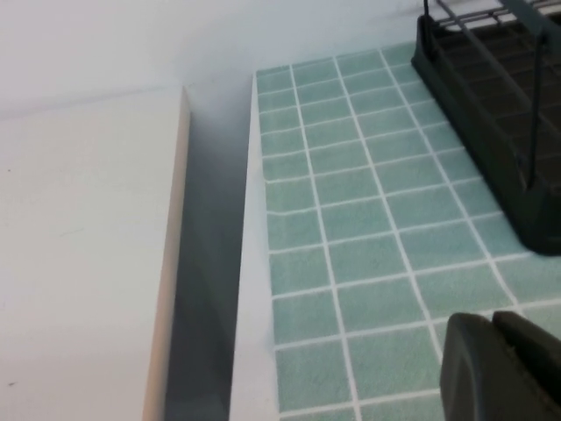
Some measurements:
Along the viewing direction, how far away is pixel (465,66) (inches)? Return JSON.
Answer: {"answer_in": 17.9}
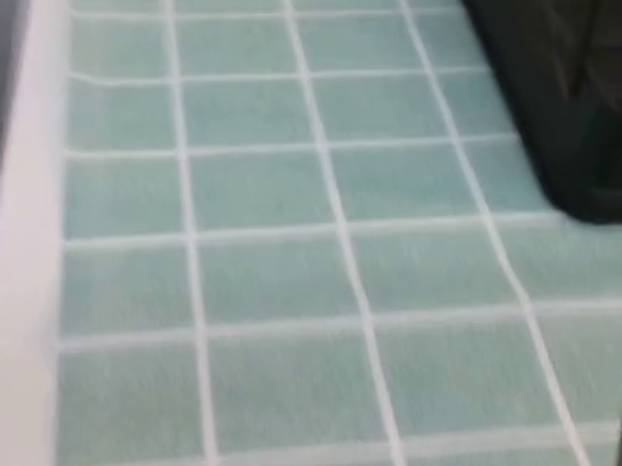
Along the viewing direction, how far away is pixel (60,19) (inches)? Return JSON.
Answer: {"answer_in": 15.2}
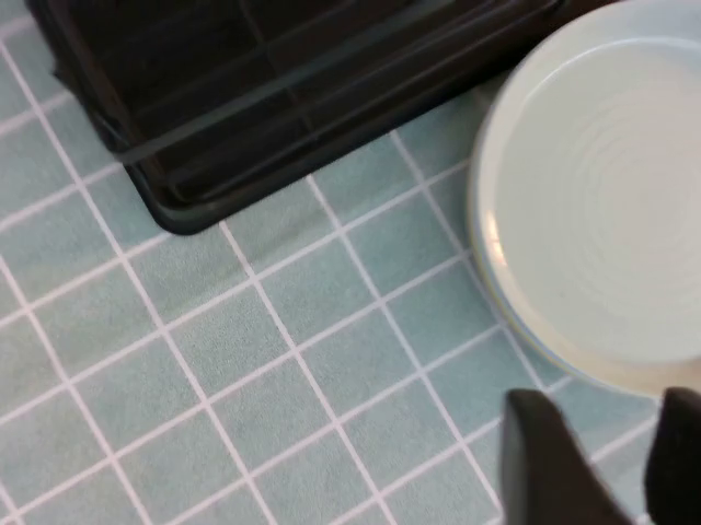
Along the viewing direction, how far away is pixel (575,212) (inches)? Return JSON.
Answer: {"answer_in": 13.0}
